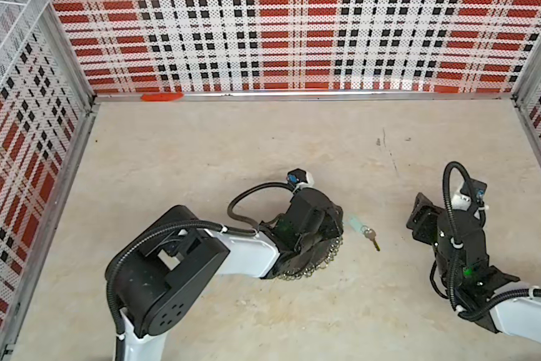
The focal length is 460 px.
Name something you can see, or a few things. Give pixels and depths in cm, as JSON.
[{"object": "key with green cover", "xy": [368, 233], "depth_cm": 97.9}]
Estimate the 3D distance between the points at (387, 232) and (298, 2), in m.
0.566
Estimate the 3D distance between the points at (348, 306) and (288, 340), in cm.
13.3
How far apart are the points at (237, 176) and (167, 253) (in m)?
0.507
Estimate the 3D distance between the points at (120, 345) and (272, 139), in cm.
66.8
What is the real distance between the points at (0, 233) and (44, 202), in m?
0.175
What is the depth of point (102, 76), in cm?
124.2
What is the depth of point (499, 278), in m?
0.662
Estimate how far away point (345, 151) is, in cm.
112.7
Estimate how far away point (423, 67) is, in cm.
124.5
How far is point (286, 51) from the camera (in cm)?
120.3
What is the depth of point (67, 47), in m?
1.138
